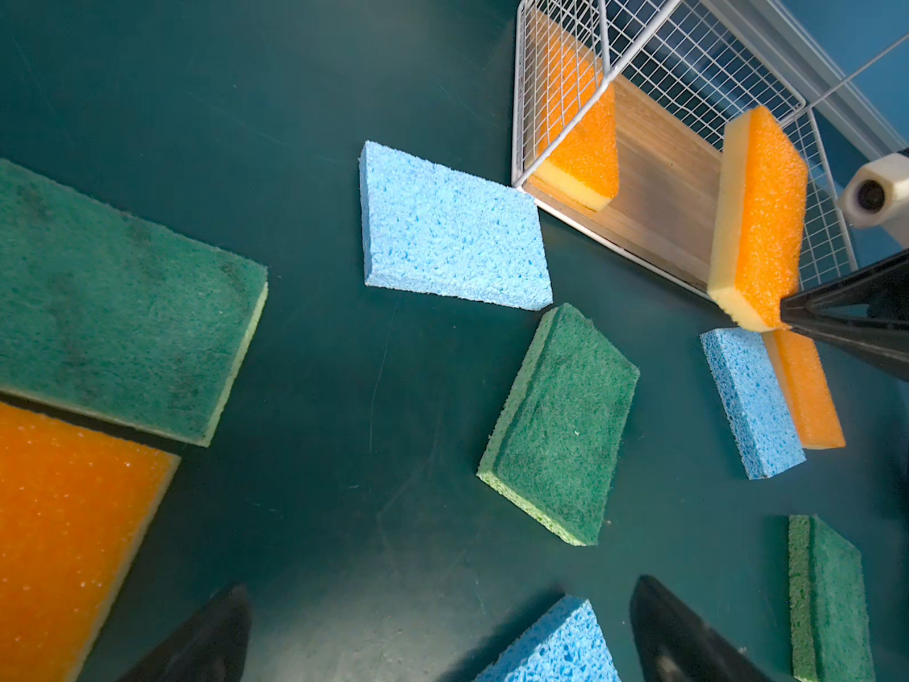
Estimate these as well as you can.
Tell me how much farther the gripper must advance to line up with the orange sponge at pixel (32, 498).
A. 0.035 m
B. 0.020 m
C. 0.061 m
B.

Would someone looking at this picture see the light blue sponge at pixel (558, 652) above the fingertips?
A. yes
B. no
B.

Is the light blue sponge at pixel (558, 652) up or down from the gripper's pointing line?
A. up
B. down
B.

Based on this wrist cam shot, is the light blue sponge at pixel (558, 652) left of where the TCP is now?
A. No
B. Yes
A.

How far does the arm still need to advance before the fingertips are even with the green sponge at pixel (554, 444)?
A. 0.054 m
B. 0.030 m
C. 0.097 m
C.

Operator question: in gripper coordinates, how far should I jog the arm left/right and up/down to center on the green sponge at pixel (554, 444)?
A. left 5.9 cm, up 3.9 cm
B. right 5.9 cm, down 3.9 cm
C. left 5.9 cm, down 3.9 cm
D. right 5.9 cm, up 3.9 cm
B.

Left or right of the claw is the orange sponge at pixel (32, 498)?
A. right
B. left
B.

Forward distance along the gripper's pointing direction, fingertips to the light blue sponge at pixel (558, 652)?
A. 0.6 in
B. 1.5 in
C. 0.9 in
B.

